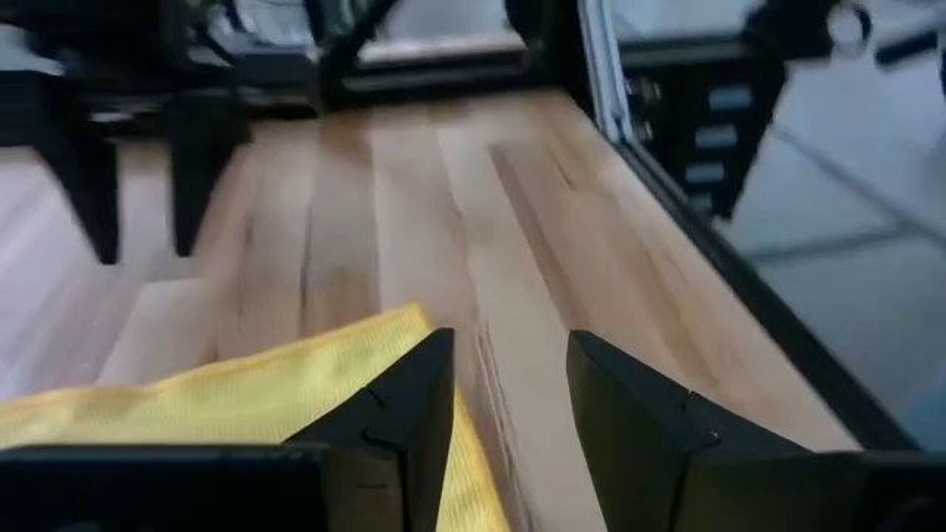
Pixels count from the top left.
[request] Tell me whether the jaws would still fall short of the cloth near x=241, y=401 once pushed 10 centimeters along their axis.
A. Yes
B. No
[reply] B
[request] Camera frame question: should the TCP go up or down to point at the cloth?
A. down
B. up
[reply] A
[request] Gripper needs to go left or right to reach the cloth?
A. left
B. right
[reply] A
